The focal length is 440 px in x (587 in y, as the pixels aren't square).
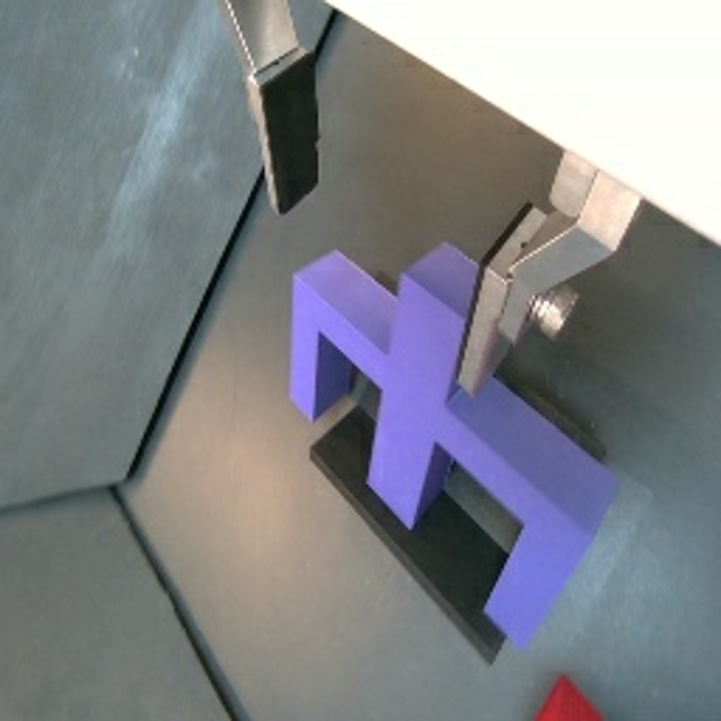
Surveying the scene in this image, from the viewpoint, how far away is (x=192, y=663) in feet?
0.984

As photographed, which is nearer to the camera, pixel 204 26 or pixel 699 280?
pixel 699 280

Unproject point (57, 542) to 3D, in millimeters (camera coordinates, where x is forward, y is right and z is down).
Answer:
(339, -230, 107)

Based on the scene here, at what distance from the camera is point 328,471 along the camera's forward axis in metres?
0.240

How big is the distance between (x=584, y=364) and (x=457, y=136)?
127 millimetres

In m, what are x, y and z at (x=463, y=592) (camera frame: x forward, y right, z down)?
(0.207, 0.052, 0.083)

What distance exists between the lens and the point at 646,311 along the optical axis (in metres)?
0.214

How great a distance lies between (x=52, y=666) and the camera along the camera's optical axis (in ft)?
0.958

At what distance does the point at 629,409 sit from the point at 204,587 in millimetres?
283

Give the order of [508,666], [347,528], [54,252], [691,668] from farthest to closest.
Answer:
[54,252] → [347,528] → [508,666] → [691,668]

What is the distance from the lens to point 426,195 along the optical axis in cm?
27.5

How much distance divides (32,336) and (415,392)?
30.0cm

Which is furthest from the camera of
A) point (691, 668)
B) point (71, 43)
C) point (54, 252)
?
point (54, 252)

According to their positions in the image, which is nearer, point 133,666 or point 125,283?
point 133,666

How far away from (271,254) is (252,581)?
0.571ft

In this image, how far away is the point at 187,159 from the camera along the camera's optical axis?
31.9 centimetres

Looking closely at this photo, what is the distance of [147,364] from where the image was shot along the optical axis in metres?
0.341

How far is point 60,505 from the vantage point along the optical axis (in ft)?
1.169

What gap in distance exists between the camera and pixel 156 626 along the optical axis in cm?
31.1

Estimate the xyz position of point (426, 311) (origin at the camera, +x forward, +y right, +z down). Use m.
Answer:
(0.169, 0.028, -0.014)

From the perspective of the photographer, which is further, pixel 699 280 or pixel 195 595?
pixel 195 595

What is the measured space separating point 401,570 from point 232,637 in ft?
0.430

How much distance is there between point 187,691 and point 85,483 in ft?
0.496
